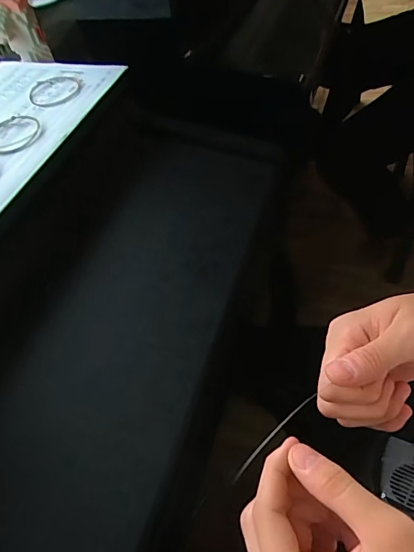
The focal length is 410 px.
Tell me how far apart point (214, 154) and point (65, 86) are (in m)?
0.208

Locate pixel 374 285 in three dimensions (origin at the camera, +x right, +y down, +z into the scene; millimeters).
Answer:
(529, 31, 1294)

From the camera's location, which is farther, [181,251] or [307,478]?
[181,251]

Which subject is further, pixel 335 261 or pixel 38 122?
pixel 335 261

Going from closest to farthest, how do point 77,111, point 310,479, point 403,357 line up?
point 310,479, point 403,357, point 77,111

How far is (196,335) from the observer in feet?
1.221

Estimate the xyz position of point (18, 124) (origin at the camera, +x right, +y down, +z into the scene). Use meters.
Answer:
(-0.216, -0.173, 0.470)

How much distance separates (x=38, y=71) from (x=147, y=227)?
0.305 meters

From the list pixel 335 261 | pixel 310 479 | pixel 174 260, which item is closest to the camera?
pixel 310 479

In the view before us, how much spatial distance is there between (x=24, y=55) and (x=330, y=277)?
97.4 cm

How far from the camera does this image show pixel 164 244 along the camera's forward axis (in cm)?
42.9

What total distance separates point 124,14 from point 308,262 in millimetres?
845

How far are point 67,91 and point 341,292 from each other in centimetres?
99.7

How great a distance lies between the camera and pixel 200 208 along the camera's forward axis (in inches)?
18.25

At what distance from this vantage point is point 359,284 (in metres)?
1.283

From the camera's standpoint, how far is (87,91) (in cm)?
49.6

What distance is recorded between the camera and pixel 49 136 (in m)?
0.445

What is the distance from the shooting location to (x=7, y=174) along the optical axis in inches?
16.24

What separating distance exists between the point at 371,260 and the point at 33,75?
41.52 inches

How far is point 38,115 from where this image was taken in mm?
479

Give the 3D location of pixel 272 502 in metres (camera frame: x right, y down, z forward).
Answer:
(0.034, 0.116, 0.209)

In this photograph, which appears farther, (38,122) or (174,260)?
(38,122)

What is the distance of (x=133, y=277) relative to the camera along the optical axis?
0.409 m
